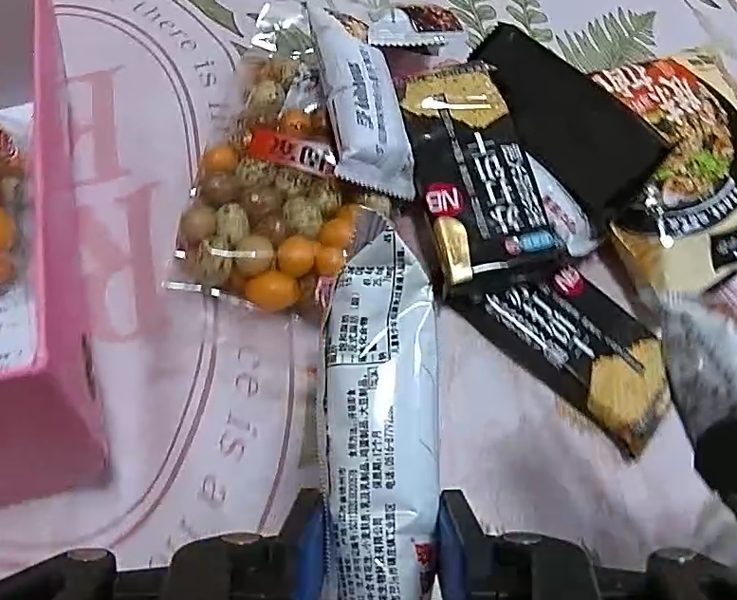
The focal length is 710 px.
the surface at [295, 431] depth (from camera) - 27.6 cm
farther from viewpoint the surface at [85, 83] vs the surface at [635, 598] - the surface at [85, 83]
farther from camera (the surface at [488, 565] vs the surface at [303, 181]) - the surface at [303, 181]
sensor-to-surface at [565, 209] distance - 33.1 cm
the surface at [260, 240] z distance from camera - 28.8 cm
